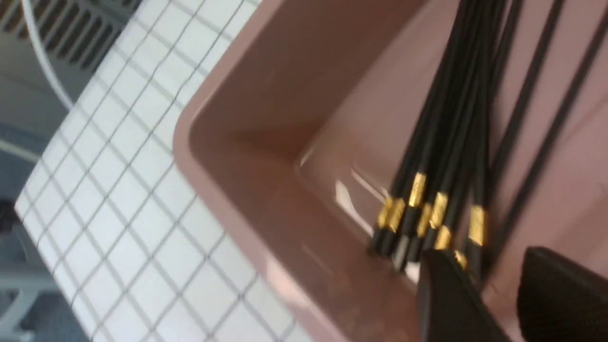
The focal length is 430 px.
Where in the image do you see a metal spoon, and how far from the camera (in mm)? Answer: Metal spoon not found.
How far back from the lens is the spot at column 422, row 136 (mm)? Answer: 260 mm.
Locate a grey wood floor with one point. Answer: Grey wood floor not found.
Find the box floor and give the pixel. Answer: column 355, row 139
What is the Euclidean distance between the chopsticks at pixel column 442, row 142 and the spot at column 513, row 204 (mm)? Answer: 52 mm.
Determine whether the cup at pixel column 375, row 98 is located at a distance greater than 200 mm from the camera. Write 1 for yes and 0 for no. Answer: Not in this picture.
